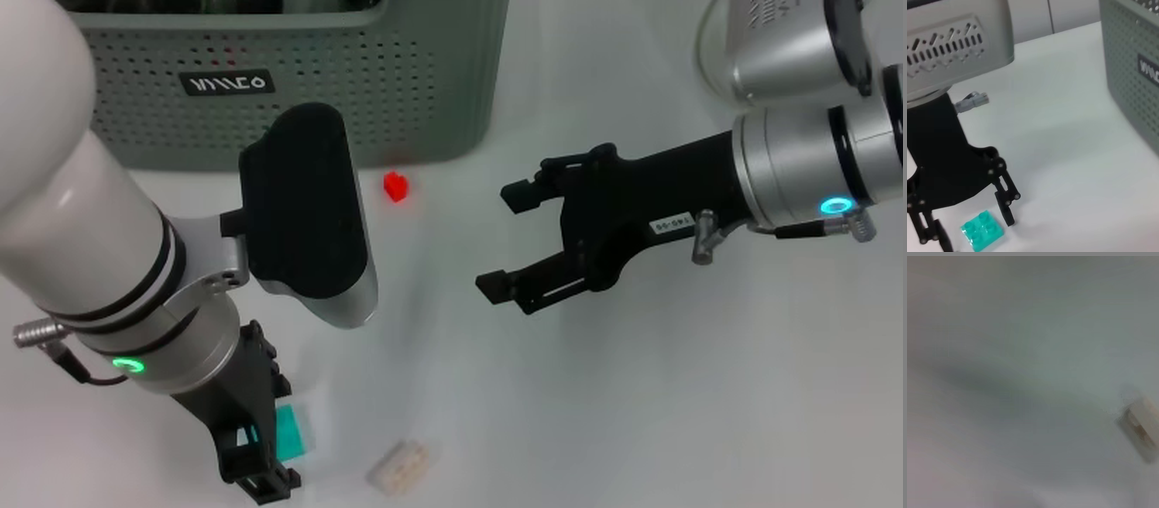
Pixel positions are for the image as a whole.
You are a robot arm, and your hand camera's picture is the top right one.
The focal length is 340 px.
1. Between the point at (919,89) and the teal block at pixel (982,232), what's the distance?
The teal block at pixel (982,232) lies at a distance from the point at (919,89) of about 177 mm.
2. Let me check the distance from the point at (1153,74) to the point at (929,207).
Measured point to point, the point at (1153,74) and the point at (929,207) are 221 mm apart.
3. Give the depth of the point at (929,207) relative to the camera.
The distance between the camera and the point at (929,207) comes out to 254 mm.
